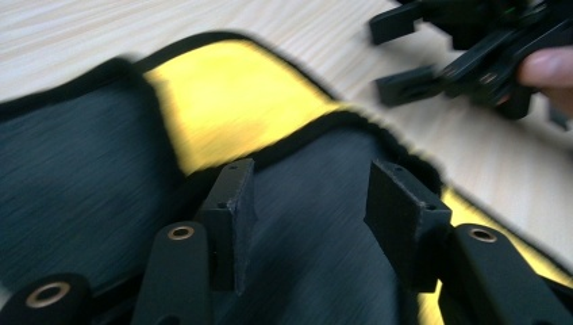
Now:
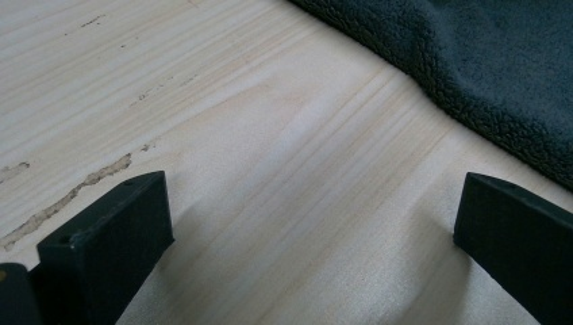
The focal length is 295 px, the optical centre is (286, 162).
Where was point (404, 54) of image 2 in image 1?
out of view
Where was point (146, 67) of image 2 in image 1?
out of view
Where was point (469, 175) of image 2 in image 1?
on the gripper
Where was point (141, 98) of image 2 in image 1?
out of view
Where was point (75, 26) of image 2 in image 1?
out of view
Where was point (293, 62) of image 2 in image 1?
out of view
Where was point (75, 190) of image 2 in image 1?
out of view
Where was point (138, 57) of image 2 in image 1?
out of view
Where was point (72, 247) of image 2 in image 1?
on the gripper
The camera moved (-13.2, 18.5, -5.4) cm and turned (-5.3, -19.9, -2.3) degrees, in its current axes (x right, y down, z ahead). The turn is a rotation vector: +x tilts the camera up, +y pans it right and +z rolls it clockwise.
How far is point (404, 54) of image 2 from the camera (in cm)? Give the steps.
Match in image 1: out of view, so can't triangulate
Estimated depth ≈ 12.5 cm
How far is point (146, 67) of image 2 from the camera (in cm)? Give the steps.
Match in image 1: out of view, so can't triangulate
Estimated depth ≈ 13.0 cm
